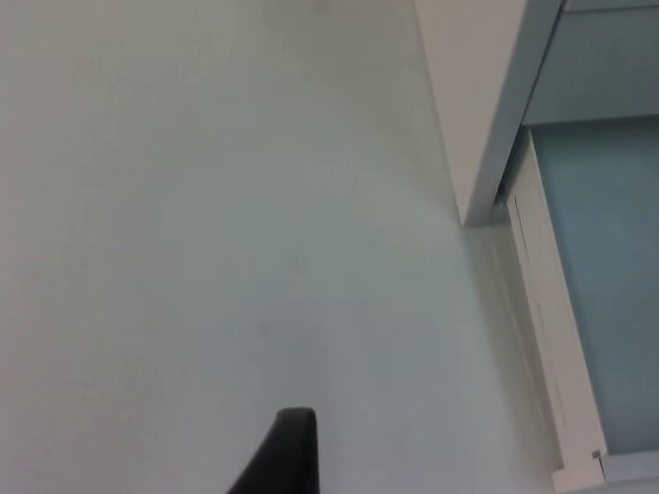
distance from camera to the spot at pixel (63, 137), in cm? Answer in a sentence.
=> The camera is separated from the spot at pixel (63, 137) by 49.6 cm.
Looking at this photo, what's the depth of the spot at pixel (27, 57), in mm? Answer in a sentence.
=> From the lens, the spot at pixel (27, 57) is about 533 mm away.
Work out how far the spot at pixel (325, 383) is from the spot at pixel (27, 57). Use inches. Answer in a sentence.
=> The spot at pixel (27, 57) lies at a distance from the spot at pixel (325, 383) of about 13.1 in.
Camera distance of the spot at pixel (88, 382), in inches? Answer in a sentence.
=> The z-distance from the camera to the spot at pixel (88, 382) is 16.1 in.
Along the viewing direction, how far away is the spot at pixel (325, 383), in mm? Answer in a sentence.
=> Measured from the camera, the spot at pixel (325, 383) is 406 mm away.
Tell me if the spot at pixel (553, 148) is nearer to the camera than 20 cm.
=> no
